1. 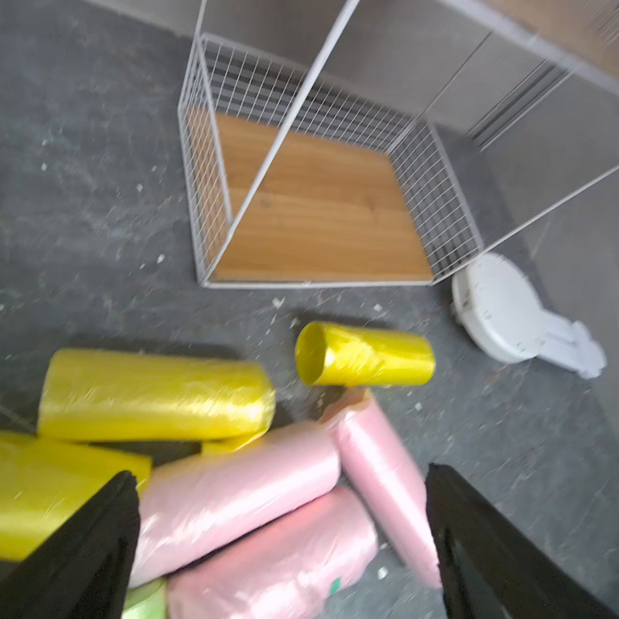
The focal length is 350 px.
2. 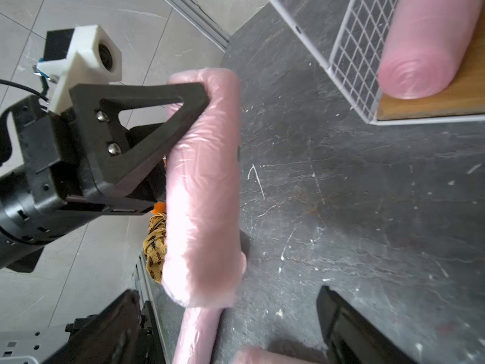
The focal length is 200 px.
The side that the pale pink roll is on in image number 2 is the right.
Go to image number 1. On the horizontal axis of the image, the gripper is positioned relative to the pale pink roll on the right.
